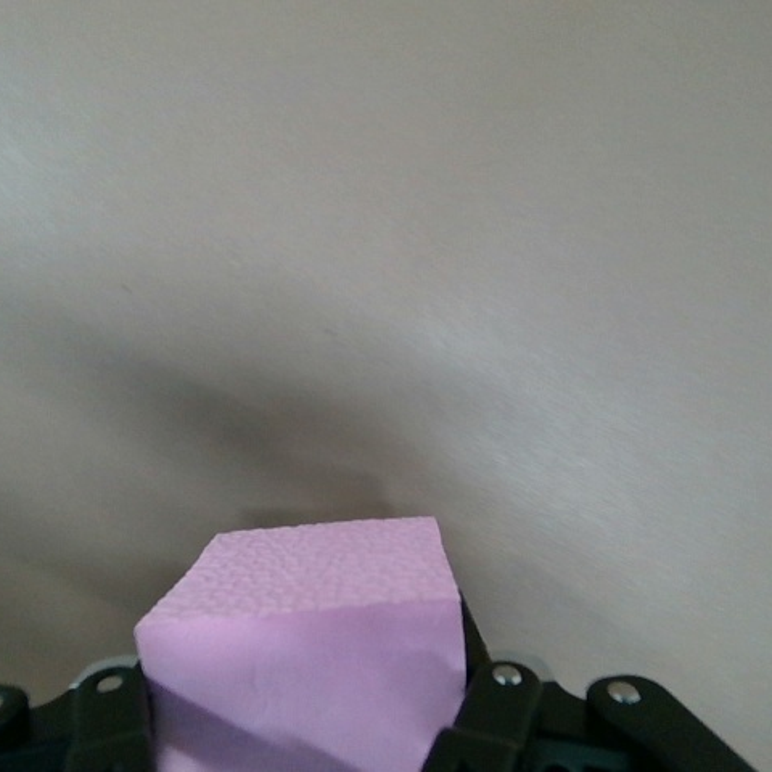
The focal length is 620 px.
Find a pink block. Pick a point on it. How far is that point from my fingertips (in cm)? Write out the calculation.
Where the fingertips would meet: pixel (326, 615), depth: about 16.4 cm
Pink block: pixel (304, 650), depth: about 11.2 cm
Ahead = object depth - fingertip depth = 11.2 - 16.4 = -5.2 cm
Right of the fingertips: about -0.1 cm
Down from the fingertips: about -1.3 cm
Straight-line distance = sqrt(ahead^2 + right^2 + down^2) = sqrt((-5.2)^2 + (-0.1)^2 + (-1.3)^2) = 5.4 cm
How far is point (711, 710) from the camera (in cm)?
20.2
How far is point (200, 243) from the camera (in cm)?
21.7
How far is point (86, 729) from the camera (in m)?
0.098
